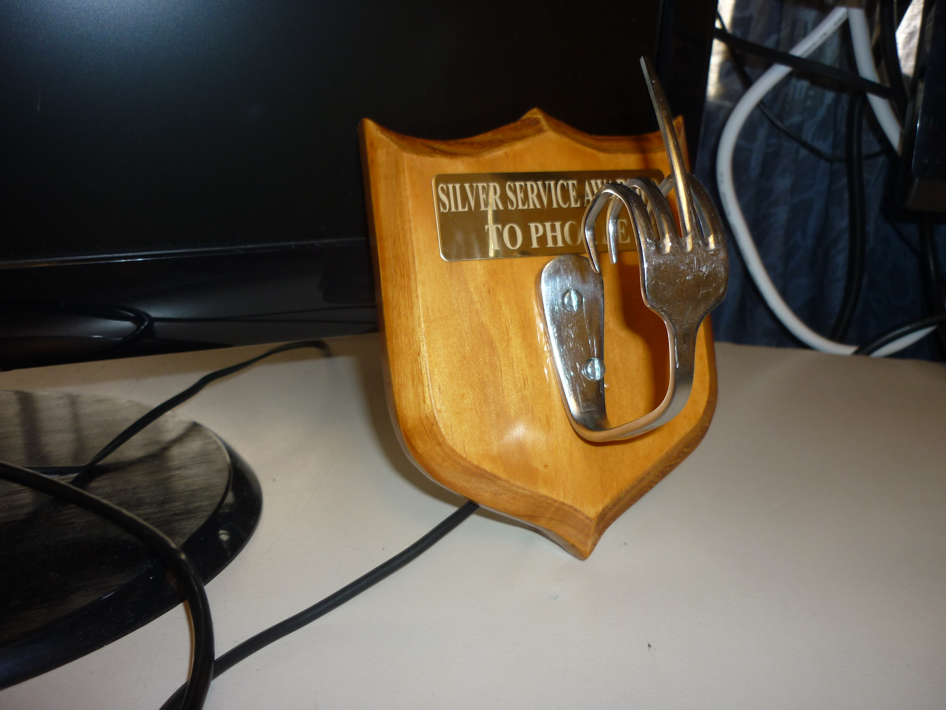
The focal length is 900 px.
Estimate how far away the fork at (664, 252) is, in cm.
25.3
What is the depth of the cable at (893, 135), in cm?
44.3
